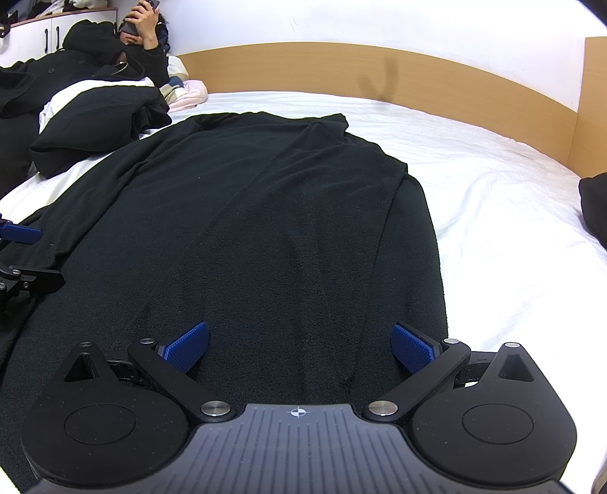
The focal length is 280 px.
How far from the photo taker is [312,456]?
1.80 inches

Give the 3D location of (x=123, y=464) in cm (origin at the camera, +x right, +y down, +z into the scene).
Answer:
(-3.4, 3.7, 3.5)

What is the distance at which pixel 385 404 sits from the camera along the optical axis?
0.202 ft

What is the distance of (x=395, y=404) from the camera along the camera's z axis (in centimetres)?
6.2

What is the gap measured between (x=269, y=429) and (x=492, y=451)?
4.7 centimetres

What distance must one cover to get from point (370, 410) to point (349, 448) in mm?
13

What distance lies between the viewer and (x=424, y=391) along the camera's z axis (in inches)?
2.63

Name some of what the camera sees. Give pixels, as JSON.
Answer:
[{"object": "person", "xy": [129, 52]}]

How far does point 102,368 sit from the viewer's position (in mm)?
66

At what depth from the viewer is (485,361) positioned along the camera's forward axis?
0.270ft

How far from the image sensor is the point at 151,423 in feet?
0.159

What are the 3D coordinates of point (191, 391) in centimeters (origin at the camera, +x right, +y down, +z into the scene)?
(-3.1, 3.3, 6.6)

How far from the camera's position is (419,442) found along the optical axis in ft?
0.154

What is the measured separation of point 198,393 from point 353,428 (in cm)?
4.0

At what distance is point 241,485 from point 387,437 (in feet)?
0.100
